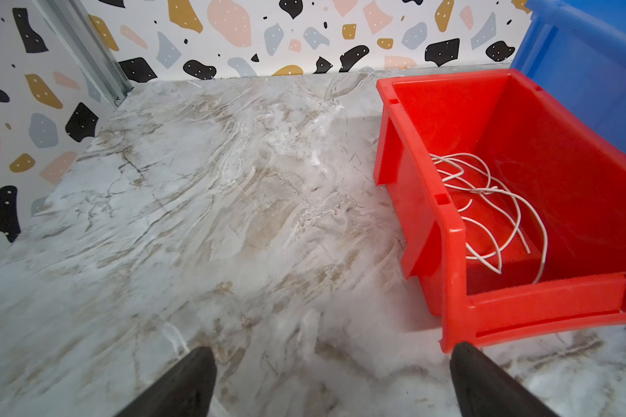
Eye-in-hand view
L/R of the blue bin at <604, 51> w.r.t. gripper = Right.
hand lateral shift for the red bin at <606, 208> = 159 millimetres right.
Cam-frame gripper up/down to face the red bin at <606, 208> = Up.
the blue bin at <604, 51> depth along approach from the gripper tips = 124 millimetres.
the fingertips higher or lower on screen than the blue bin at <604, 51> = Lower.
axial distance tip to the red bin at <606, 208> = 67 millimetres.
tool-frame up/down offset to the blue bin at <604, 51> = 106 millimetres up.
